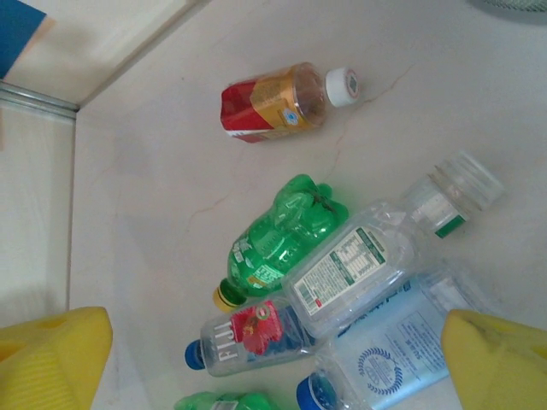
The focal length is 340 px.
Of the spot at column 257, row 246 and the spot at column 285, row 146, the spot at column 257, row 246 is higher.
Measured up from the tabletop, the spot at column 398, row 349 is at 2 inches.
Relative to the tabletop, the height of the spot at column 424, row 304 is 2 inches.
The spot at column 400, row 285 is 2 inches above the tabletop.
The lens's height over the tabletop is 11 inches.
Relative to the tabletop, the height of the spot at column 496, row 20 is 0 inches.
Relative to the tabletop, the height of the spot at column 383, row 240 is 2 inches.
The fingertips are 8 inches off the tabletop.
